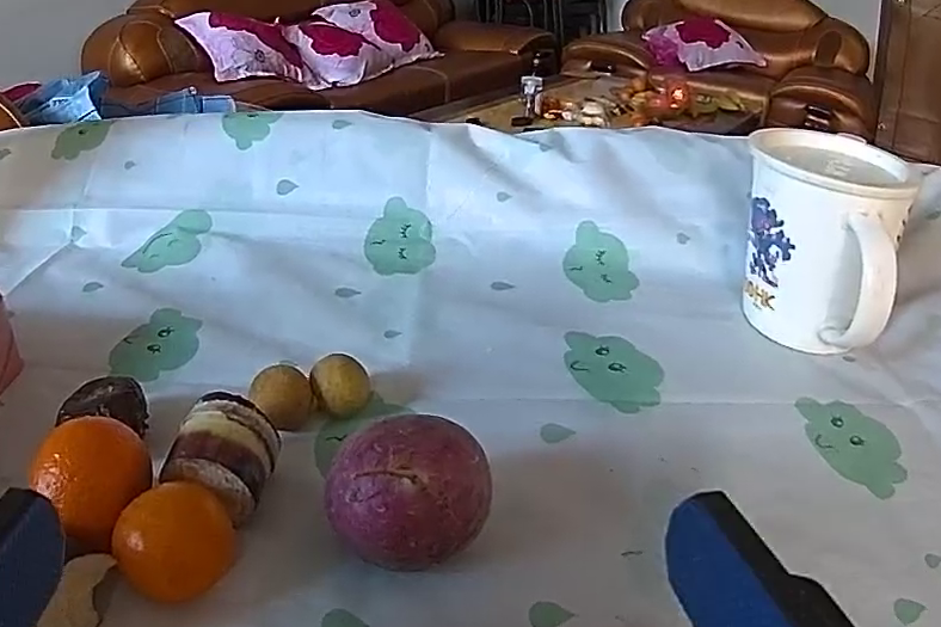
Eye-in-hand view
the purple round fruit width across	2.0 inches
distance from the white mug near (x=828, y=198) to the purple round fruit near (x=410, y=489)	9.5 inches
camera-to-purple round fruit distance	8.0 inches
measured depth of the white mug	11.3 inches
